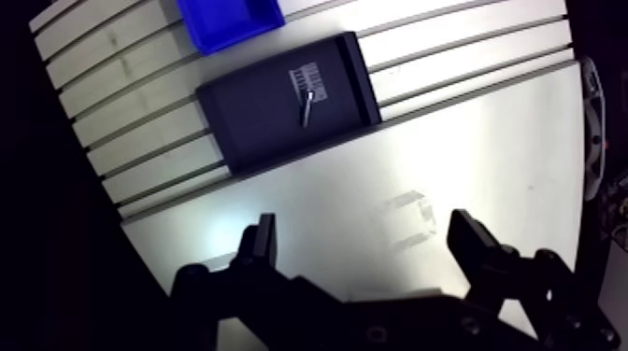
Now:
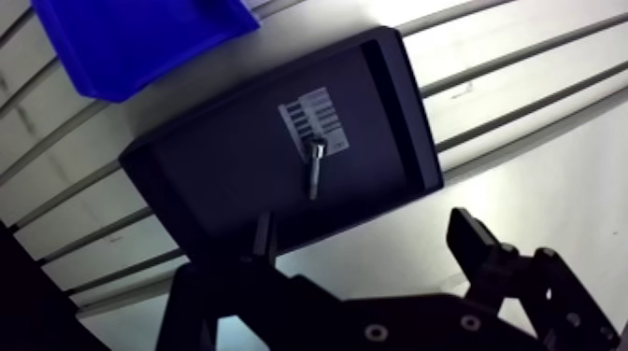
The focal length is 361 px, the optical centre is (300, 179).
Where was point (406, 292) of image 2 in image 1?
[365, 207]
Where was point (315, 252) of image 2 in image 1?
[304, 166]
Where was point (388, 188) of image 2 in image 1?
[350, 125]
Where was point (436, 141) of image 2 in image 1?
[379, 99]
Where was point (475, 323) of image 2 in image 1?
on the gripper
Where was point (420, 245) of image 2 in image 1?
[372, 168]
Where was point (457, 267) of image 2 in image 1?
[400, 191]
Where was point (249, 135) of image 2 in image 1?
[271, 86]
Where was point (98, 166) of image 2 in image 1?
[173, 101]
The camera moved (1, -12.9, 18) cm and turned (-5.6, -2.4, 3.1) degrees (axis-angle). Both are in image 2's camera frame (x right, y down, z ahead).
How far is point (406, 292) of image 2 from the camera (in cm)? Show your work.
In image 1: (365, 207)
Lens distortion: too large to triangulate
Depth by eye: about 33.7 cm
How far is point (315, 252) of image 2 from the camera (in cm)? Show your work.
In image 1: (304, 166)
Lens distortion: small
Without the rotation = (304, 166) rotated by (5.6, 2.4, -3.1) degrees = (318, 130)
Shift in y = 130 - 252 = -122 px
Pixels from centre = 130 - 179 = -49 px
Depth = (focal length * move down - pixels from centre * move ahead) / shift = (361 * (-12.9) - (-49) * 18) / (-122) = (-4656.9 - (-882)) / (-122) = -3774.9 / (-122) = 30.9 cm
